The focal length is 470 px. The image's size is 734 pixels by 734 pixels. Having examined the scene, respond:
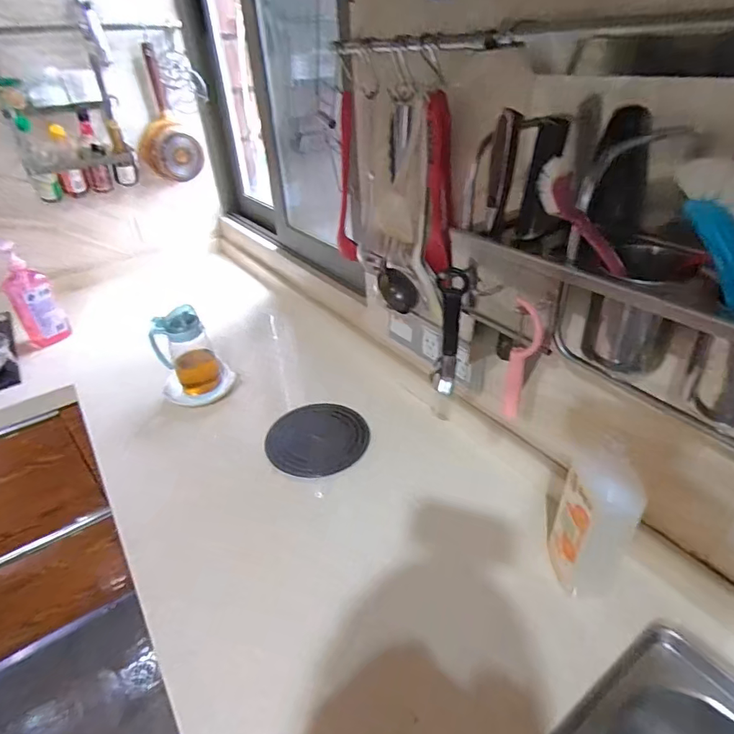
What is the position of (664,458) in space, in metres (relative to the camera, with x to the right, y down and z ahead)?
(0.365, 0.112, 0.573)

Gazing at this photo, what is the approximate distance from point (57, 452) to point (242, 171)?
99.1 cm

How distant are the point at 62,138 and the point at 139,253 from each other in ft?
1.43

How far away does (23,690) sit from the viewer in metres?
1.24

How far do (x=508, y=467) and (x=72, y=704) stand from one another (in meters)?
1.32

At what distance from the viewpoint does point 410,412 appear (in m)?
0.90

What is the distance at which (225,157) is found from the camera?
1486 mm

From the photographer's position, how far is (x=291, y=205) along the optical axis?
4.106 ft

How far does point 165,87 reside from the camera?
51.64 inches

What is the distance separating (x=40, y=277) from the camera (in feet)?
3.67

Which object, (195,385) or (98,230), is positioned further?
(98,230)

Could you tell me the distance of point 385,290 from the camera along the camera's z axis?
2.656 feet

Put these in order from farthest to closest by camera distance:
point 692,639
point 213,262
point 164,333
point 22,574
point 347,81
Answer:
point 213,262, point 22,574, point 164,333, point 347,81, point 692,639

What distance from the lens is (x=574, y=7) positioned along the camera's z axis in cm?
50.3

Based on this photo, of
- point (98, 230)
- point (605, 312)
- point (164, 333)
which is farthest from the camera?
point (98, 230)

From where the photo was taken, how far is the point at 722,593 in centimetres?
55.6

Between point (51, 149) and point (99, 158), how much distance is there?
4.46 inches

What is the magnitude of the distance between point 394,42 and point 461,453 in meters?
0.61

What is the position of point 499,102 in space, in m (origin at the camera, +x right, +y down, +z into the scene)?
(0.166, -0.331, 0.586)

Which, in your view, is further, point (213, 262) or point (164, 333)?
point (213, 262)

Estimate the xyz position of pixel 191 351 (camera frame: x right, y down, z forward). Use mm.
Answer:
(-354, -31, 944)

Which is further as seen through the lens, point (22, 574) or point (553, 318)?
point (22, 574)

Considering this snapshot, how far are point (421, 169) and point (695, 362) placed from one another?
42.8 cm
